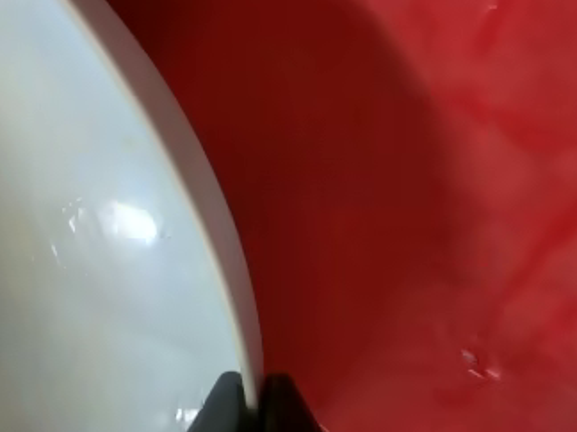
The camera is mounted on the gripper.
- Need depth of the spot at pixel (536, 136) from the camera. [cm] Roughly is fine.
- around 10 centimeters
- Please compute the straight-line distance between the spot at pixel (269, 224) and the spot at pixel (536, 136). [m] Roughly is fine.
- around 0.05 meters
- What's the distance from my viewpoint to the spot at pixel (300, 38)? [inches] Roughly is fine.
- around 4 inches
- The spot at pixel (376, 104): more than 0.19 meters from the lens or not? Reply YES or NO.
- NO
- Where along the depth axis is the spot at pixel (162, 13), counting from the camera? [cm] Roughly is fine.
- around 11 centimeters
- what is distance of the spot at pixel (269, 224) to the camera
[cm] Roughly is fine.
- around 12 centimeters
